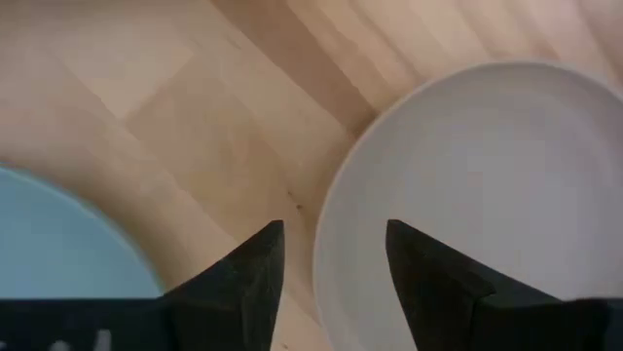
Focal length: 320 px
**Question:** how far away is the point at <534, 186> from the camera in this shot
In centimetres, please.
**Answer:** around 17.3 centimetres

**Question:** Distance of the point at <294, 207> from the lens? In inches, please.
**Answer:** around 6.1 inches

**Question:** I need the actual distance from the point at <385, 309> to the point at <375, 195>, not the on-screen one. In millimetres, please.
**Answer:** around 62 millimetres

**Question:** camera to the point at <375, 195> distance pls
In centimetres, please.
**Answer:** around 16.0 centimetres

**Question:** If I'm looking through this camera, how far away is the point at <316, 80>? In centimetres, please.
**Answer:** around 15.2 centimetres

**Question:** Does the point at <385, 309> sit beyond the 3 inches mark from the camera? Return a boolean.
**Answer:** true

